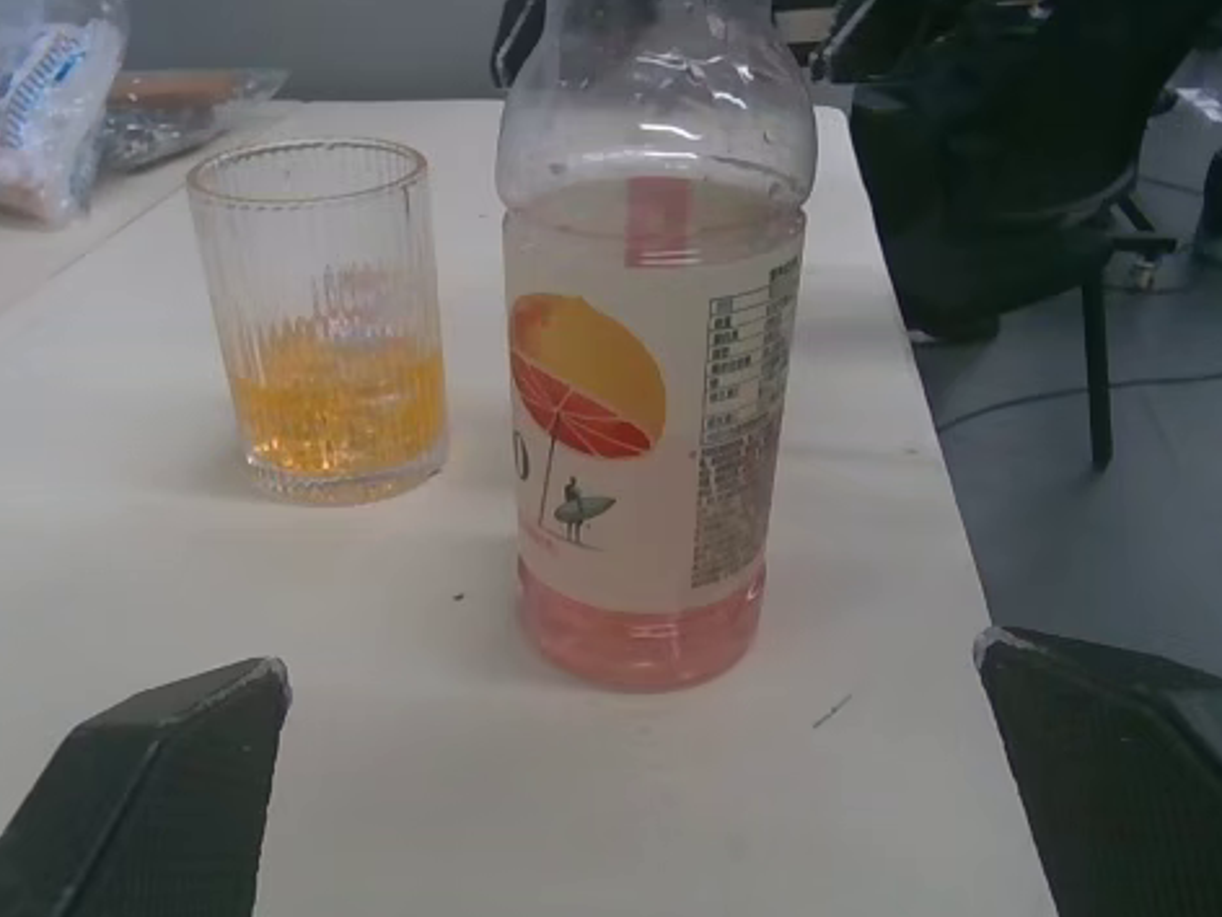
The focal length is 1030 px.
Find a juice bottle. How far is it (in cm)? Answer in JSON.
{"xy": [658, 133], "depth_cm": 18.2}
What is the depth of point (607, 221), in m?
0.186
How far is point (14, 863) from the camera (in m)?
0.062
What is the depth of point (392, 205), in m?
0.279
